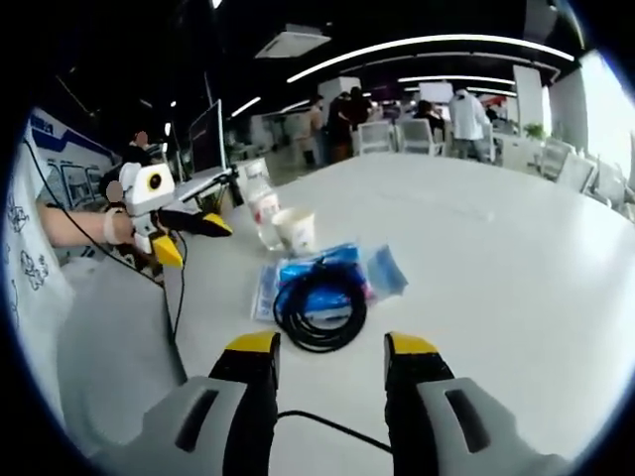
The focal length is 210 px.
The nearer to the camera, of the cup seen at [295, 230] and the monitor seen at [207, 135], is the cup.
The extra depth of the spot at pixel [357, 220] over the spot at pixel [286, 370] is 26.0 centimeters.
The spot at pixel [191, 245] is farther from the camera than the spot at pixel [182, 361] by 31.9 centimeters.
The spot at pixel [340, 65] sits 378.9 centimeters from the camera.
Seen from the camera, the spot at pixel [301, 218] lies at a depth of 36.9 centimeters.
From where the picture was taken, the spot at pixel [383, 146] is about 277.9 centimeters away.
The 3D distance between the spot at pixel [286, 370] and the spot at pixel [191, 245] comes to 50.3 centimeters.
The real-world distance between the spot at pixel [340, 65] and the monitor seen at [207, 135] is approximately 512.1 centimeters.
